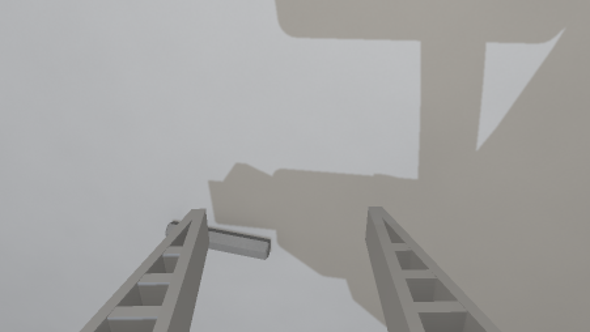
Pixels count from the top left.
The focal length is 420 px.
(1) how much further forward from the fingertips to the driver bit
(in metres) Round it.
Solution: 0.04 m
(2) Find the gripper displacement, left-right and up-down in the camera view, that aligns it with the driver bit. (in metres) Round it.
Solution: Left by 0.02 m and down by 0.04 m
